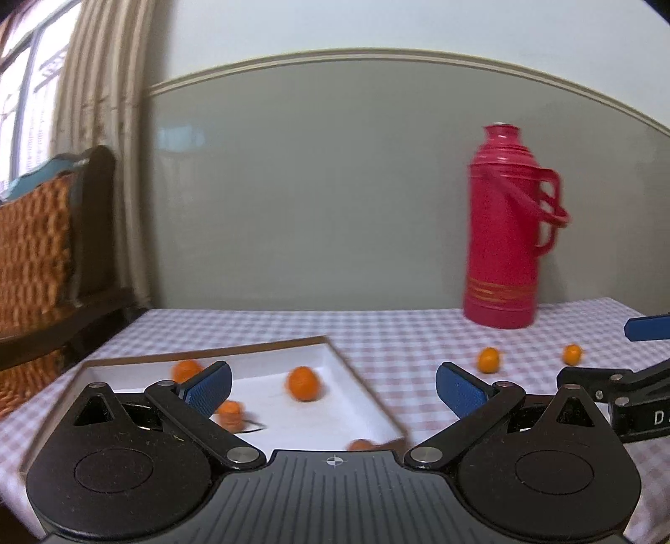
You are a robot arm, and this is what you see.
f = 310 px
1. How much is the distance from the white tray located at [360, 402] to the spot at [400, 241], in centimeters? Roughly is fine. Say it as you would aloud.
Forty centimetres.
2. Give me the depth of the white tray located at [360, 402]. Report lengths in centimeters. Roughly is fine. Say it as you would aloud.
Twenty-nine centimetres.
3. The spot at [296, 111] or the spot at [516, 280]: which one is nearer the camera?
The spot at [516, 280].
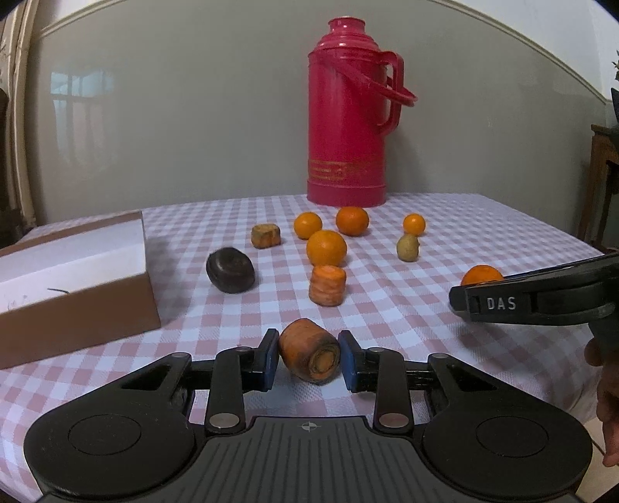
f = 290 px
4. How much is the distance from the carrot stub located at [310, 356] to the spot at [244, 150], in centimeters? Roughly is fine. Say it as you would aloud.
Fifty-three centimetres.
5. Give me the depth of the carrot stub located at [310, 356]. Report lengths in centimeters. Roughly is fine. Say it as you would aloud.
Thirteen centimetres.
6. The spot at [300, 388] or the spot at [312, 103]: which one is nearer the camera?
The spot at [300, 388].
